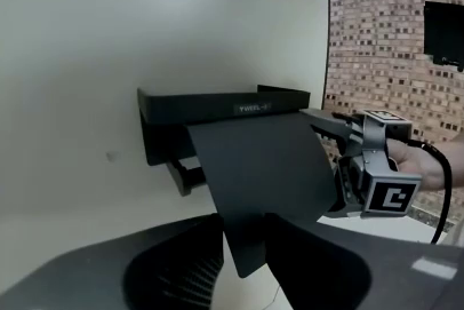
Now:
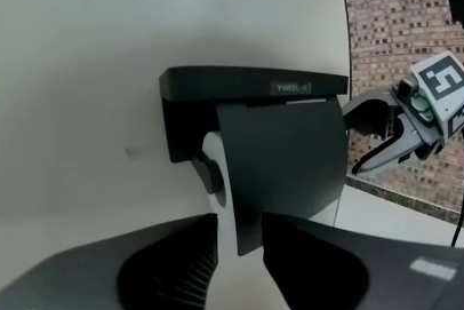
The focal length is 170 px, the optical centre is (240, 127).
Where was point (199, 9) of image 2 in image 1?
[178, 18]
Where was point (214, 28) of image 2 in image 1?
[192, 37]
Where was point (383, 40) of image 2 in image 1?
[368, 42]
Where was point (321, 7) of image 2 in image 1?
[304, 14]
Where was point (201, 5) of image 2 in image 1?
[181, 13]
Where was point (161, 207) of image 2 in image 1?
[140, 205]
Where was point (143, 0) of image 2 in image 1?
[122, 8]
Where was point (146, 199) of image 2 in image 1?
[126, 198]
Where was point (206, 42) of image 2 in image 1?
[183, 52]
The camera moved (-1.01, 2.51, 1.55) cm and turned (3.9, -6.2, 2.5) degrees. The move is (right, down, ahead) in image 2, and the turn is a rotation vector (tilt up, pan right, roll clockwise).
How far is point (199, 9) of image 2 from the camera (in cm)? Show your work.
Same point in image 1: (178, 18)
Lens distortion: too large to triangulate
Estimated depth ≈ 17.6 cm
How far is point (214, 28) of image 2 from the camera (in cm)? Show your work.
Same point in image 1: (192, 37)
Lens distortion: too large to triangulate
Estimated depth ≈ 18.9 cm
